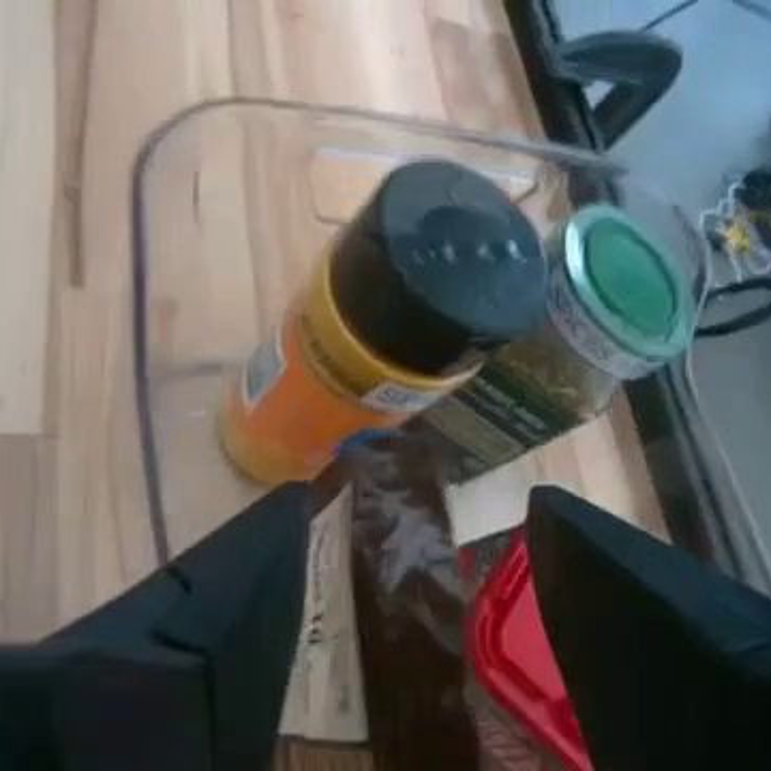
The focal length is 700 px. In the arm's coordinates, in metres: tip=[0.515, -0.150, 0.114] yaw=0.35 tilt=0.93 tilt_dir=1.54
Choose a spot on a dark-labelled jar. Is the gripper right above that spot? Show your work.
Dark-labelled jar: at (382, 590)
Spot straight below the gripper: (371, 541)
Gap right in the image ≈ 0.004 m
Gap up in the image ≈ -0.008 m
Image right, in the arm's axes = (cos(yaw), sin(yaw)) = (cos(0.35), sin(0.35)) = (0.939, 0.343)
Image up, in the arm's axes = (-sin(yaw), cos(yaw)) = (-0.343, 0.939)
Move = gap right × image right + gap up × image up = 0.004 × (0.939, 0.343) + (-0.008) × (-0.343, 0.939) = (0.007, -0.006) m
Goal = tip + move = (0.515, -0.150) + (0.007, -0.006) = (0.522, -0.156) m
Length of the move = √(0.007² + (-0.006)²) = 0.009 m
Lined up (within 0.02 m)? 0.009 < 0.02, so yes
